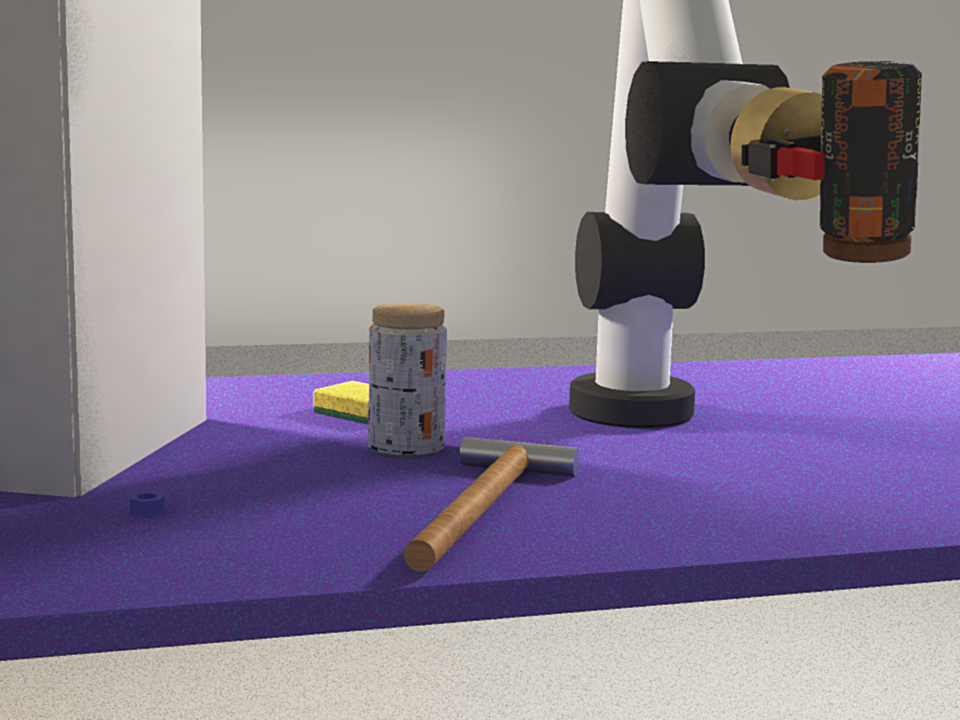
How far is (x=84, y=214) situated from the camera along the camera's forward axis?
3.809 feet

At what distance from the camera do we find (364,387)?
1.520m

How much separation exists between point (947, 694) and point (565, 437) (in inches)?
62.96

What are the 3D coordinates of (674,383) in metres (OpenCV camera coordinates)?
(0.218, 0.026, 1.538)

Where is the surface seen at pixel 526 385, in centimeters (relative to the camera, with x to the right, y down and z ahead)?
(5.7, 3.1, 167.2)

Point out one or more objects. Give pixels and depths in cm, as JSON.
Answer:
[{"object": "hammer", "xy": [485, 490], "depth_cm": 115.5}]

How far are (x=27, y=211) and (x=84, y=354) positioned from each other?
0.129 meters

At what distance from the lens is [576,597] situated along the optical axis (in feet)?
3.369

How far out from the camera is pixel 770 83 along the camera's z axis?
1.161m

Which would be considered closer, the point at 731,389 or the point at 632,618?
the point at 731,389

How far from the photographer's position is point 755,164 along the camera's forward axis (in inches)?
40.04

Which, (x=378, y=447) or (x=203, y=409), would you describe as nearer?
(x=378, y=447)

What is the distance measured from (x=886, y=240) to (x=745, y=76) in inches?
9.86

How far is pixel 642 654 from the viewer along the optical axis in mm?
2828

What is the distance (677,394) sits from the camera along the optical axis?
1.485 m

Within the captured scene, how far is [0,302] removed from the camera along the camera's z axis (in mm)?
1161

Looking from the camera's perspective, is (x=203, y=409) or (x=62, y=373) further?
(x=203, y=409)

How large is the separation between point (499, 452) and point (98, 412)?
0.366 meters
